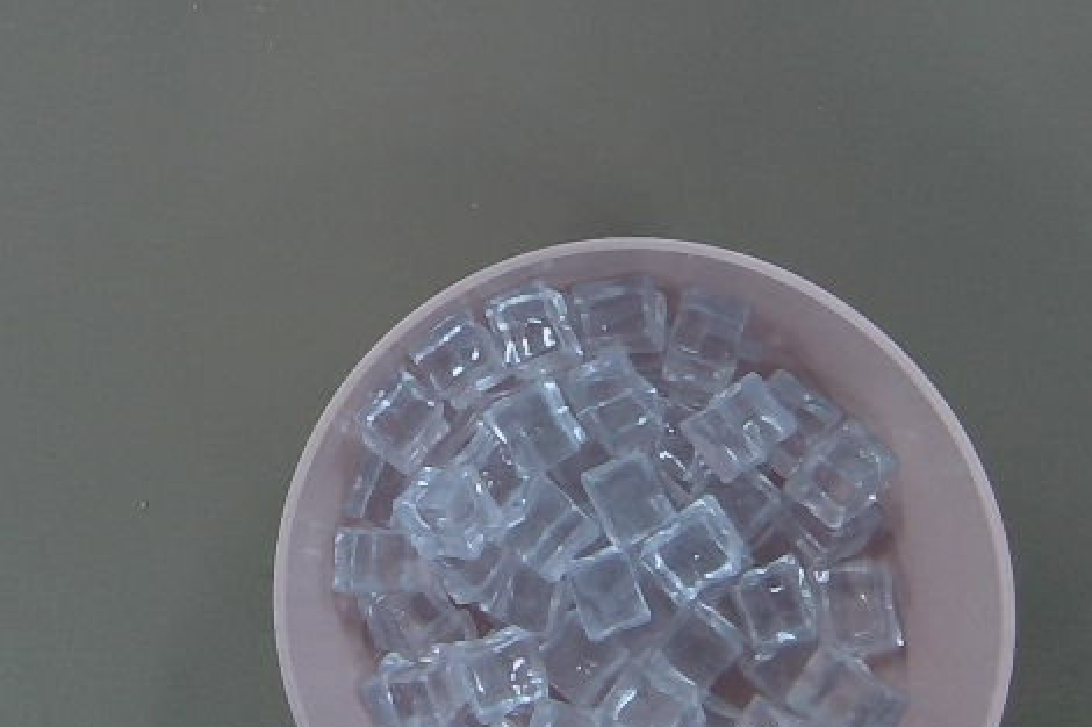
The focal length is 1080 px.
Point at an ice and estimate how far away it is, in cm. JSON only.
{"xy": [772, 595], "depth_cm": 33.0}
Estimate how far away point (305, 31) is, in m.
0.41
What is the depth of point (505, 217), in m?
0.40
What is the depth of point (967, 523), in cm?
29.4
